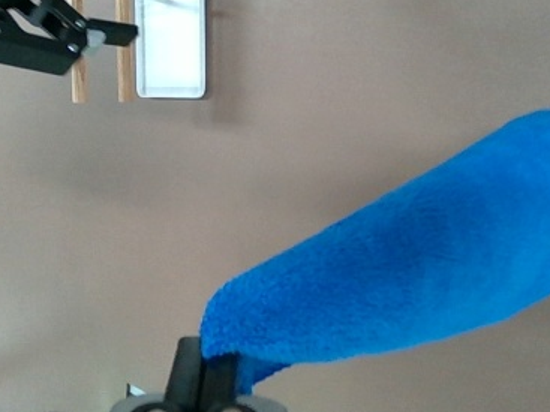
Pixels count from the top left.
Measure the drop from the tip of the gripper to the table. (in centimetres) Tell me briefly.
The tips are 41 cm up.
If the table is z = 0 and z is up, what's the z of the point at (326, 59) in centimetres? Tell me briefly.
Its height is 0 cm.
